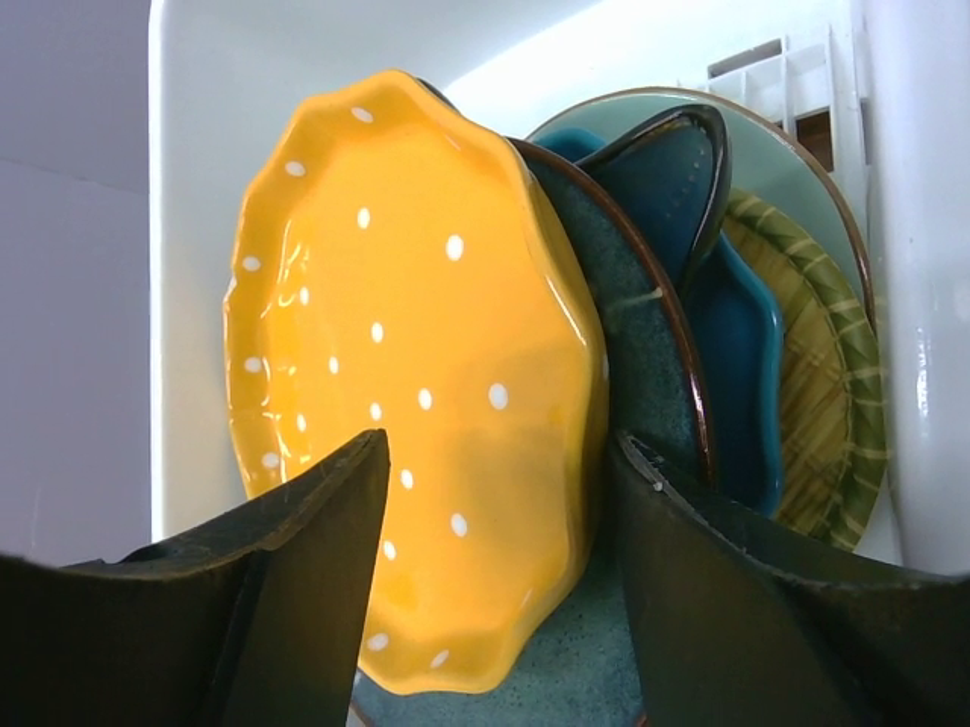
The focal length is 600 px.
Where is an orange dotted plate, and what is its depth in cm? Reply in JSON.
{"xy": [411, 380], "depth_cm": 18.0}
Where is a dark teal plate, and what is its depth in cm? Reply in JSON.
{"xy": [644, 380], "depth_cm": 14.1}
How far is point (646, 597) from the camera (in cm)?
10.7
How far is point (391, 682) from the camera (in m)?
0.178
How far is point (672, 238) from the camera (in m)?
0.148
